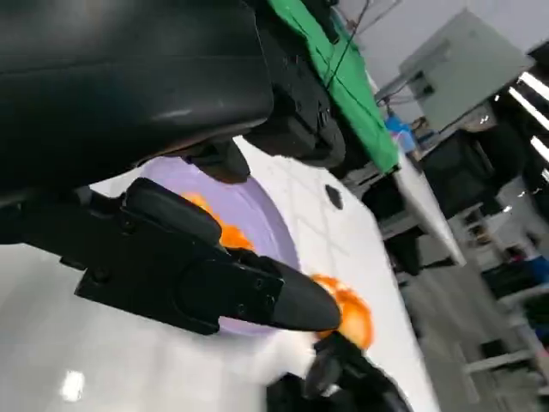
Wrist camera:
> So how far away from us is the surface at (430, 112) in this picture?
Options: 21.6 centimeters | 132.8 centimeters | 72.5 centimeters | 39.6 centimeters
132.8 centimeters
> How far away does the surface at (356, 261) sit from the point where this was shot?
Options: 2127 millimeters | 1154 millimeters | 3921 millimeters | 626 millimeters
626 millimeters
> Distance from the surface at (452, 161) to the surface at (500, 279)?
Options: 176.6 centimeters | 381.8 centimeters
381.8 centimeters
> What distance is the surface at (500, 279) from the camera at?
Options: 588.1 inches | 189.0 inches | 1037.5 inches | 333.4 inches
189.0 inches
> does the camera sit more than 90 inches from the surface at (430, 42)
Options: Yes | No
No
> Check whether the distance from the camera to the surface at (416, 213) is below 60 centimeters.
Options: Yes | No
No
